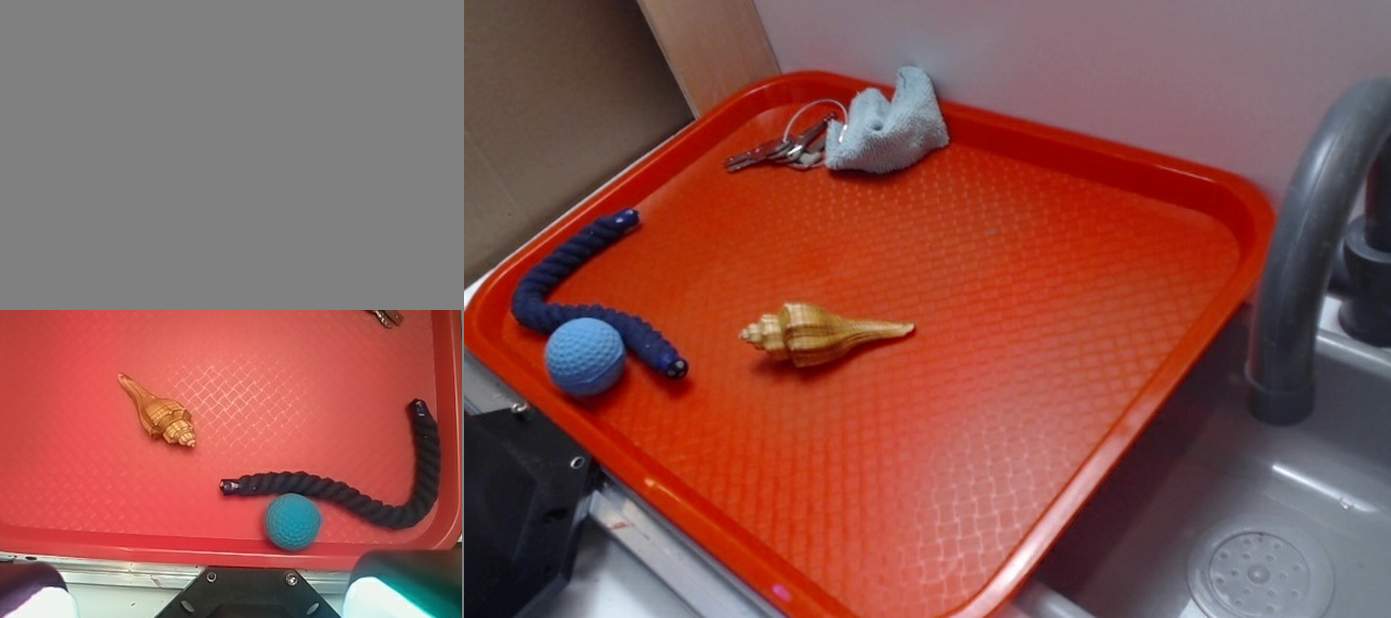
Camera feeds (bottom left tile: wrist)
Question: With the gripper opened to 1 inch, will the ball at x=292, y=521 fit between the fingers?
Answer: no

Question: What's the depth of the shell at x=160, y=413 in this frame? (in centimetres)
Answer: about 27.0 centimetres

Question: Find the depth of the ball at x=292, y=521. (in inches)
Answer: about 10.1 inches

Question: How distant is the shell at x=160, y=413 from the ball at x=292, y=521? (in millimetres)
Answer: about 124 millimetres

